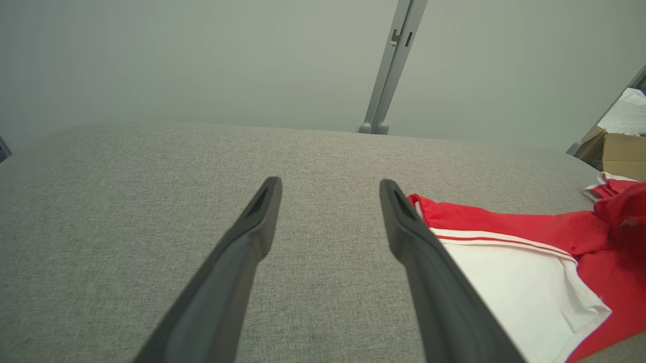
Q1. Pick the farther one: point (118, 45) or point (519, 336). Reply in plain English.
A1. I'd go with point (118, 45).

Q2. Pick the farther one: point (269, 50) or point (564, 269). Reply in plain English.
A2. I'd go with point (269, 50).

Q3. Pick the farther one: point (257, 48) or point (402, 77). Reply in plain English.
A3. I'd go with point (402, 77).

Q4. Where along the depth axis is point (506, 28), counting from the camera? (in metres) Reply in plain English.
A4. I'd estimate 0.538 meters.

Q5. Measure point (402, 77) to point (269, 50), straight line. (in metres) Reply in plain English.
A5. They're about 0.308 meters apart.

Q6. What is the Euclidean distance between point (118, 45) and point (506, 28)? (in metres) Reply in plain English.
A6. I get 0.804 meters.

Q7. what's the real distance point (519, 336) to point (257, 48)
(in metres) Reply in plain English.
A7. ~0.558 meters

